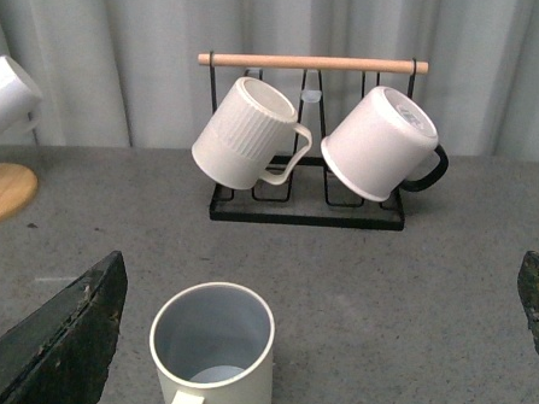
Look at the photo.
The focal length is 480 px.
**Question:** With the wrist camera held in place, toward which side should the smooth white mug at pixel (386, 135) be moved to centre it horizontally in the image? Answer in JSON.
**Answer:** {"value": "left"}

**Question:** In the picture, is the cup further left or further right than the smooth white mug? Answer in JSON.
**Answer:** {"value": "left"}

